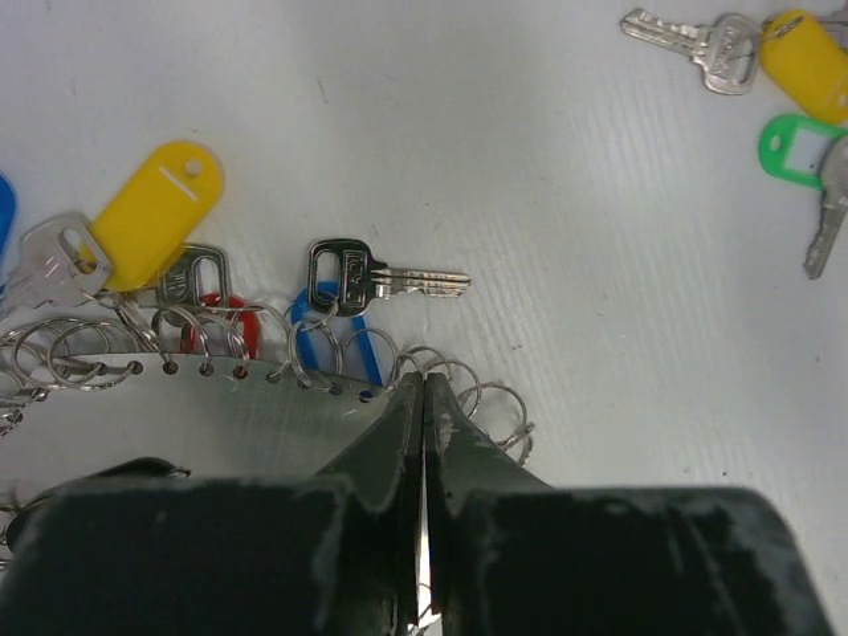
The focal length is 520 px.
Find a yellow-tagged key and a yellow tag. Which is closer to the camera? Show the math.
Yellow-tagged key: pixel (142, 228), depth ≈ 14.6 cm
Yellow tag: pixel (804, 62), depth ≈ 17.6 cm
Depths: 14.6 < 17.6
Answer: yellow-tagged key
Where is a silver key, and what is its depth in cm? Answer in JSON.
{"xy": [725, 49], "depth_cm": 17.3}
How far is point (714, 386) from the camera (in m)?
0.20
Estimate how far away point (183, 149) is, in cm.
14.6
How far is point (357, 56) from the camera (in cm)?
15.2
